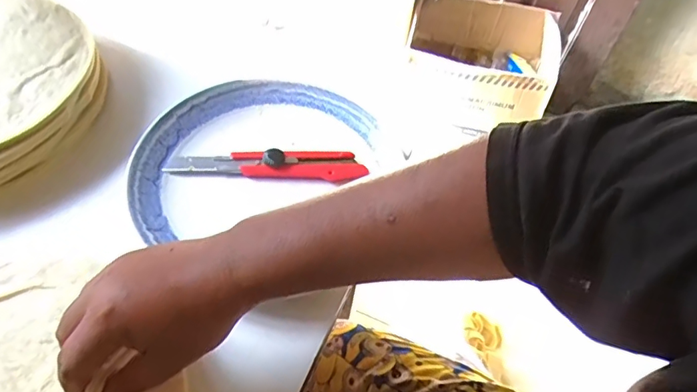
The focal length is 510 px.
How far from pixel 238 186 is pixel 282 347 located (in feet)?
0.542

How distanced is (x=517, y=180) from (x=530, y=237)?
1.32 inches

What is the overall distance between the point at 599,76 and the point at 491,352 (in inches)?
37.50

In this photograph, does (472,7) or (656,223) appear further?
(472,7)

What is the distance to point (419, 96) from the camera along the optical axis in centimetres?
129.7

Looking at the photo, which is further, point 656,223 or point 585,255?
point 585,255

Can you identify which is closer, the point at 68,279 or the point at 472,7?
the point at 68,279

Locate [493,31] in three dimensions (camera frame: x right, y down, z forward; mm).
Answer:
(404, -461, 1438)

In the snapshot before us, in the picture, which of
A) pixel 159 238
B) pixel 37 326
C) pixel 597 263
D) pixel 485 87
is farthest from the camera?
pixel 485 87

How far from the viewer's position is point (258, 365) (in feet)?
1.398

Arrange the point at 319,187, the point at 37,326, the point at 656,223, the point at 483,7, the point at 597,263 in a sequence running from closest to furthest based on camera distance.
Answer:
1. the point at 656,223
2. the point at 597,263
3. the point at 37,326
4. the point at 319,187
5. the point at 483,7

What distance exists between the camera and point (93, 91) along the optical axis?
0.548 metres

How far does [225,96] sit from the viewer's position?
0.568 meters

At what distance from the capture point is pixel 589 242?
271 mm

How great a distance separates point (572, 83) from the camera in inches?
61.32

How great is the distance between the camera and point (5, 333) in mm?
395

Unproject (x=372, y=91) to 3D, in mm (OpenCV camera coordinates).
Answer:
(62, -275, 1353)

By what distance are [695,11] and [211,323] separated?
1.618m

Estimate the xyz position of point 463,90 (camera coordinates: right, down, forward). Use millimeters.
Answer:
(276, -254, 1234)

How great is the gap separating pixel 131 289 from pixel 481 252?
0.211 metres

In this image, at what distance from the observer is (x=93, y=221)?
0.460m

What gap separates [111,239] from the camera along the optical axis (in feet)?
1.467
